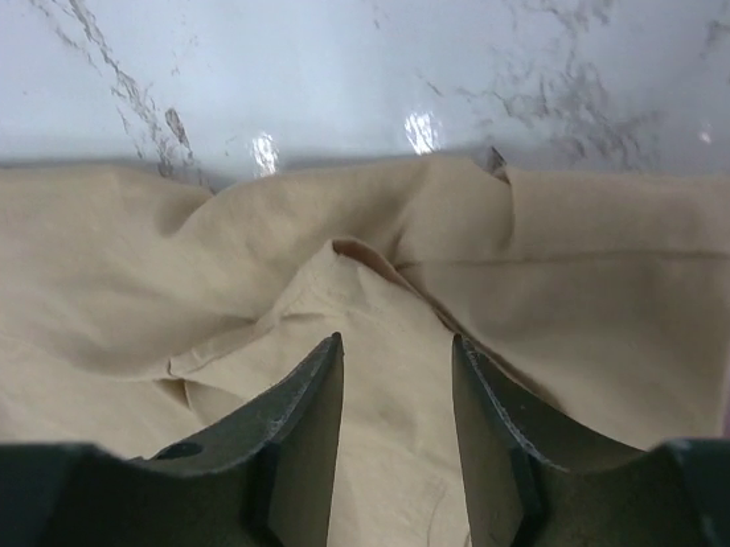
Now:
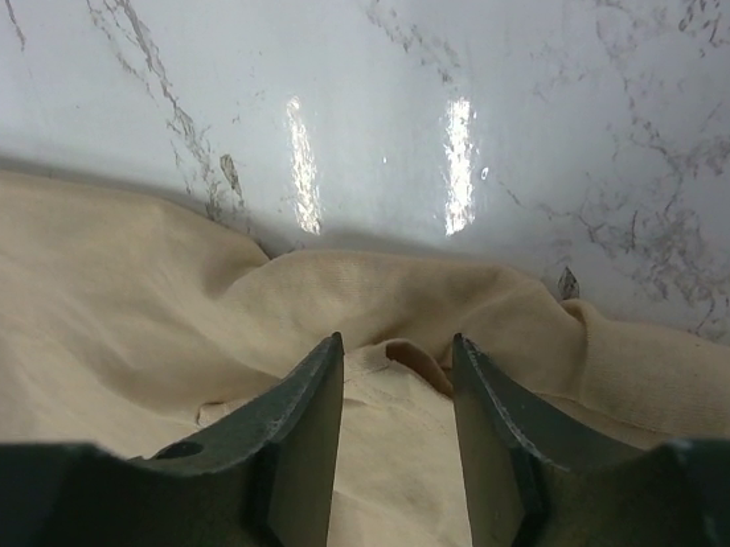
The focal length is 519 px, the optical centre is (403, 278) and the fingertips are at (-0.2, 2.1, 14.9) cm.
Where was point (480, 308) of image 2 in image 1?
[420, 197]
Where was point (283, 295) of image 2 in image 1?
[235, 222]
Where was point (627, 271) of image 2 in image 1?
[545, 136]
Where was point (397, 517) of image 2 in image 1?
[375, 441]
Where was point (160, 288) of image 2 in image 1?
[123, 257]
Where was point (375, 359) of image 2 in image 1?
[324, 258]
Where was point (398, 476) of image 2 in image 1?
[368, 392]
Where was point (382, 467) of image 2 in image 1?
[351, 385]
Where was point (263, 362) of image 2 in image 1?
[228, 304]
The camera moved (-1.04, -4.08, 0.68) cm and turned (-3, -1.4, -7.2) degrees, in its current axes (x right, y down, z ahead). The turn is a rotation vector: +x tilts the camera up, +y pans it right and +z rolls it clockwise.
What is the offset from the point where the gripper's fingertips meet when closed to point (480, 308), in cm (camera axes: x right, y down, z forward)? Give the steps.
In image 1: (420, 197)
Lens distortion: small
Without the rotation = (420, 197) rotated by (3, 1.4, 7.2) degrees = (445, 172)
Shift in y = 172 - 308 = -136 px
Pixels from centre = 172 - 278 = -106 px
Depth = (focal length × move down - pixels from centre × move ahead) / shift = (519 × (-4.08) - (-106) × 0.68) / (-136) = (-2117.52 - (-72.08)) / (-136) = -2045.44 / (-136) = 15.0 cm
Right of the camera = (x - centre x) × depth / focal length = (480 - 403) × 15.0 / 519 = 2.2 cm
Down from the camera = (y - centre y) × depth / focal length = (308 - 278) × 15.0 / 519 = 0.9 cm
Offset = (right, down, depth) - fingertips = (2.2, 0.9, 15.0) - (-0.2, 2.1, 14.9) = (2.4, -1.2, 0.1) cm
Between the fingers? maybe
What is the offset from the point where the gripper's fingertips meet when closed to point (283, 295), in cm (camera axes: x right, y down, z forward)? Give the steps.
In image 1: (235, 222)
Lens distortion: small
Without the rotation = (235, 222) rotated by (3, 1.4, 7.2) degrees = (258, 175)
Shift in y = 175 - 295 = -120 px
Pixels from centre = 175 - 278 = -103 px
Depth = (focal length × move down - pixels from centre × move ahead) / shift = (519 × (-4.08) - (-103) × 0.68) / (-120) = (-2117.52 - (-70.04)) / (-120) = -2047.48 / (-120) = 17.1 cm
Right of the camera = (x - centre x) × depth / focal length = (283 - 403) × 17.1 / 519 = -4.0 cm
Down from the camera = (y - centre y) × depth / focal length = (295 - 278) × 17.1 / 519 = 0.6 cm
Offset = (right, down, depth) - fingertips = (-4.0, 0.6, 17.1) - (-0.2, 2.1, 14.9) = (-3.8, -1.5, 2.2) cm
Between the fingers? no
